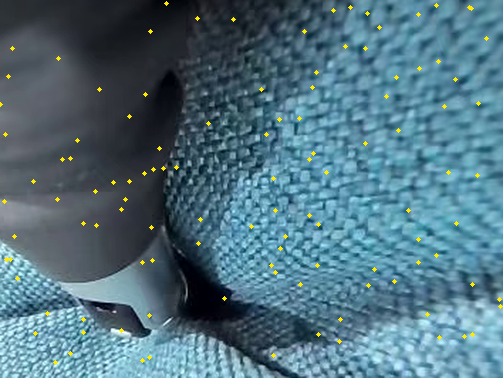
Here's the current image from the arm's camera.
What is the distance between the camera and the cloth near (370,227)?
6.6 centimeters.

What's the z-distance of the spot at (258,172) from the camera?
6.9 centimeters.

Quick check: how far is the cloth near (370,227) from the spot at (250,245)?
2.0 centimeters.

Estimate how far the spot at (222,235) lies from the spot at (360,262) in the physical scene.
2.3 centimeters.

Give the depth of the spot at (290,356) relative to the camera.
7.5 centimeters.

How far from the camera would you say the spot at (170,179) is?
7.6 centimeters.

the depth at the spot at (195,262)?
8.8 centimeters.

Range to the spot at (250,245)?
7.6 centimeters.

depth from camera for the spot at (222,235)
7.7 centimeters.

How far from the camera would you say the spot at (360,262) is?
7.0 centimeters.

